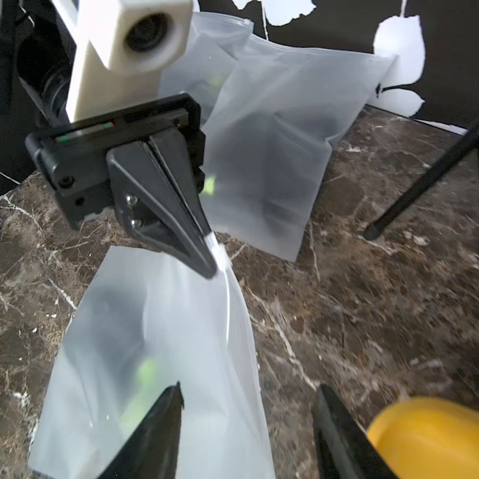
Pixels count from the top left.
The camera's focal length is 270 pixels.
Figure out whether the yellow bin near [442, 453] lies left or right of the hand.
right

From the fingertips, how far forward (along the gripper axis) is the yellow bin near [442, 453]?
6.4 centimeters

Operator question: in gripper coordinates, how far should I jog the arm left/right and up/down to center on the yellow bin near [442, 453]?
16.2 centimeters right; 15.1 centimeters down

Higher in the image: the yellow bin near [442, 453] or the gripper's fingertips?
the gripper's fingertips

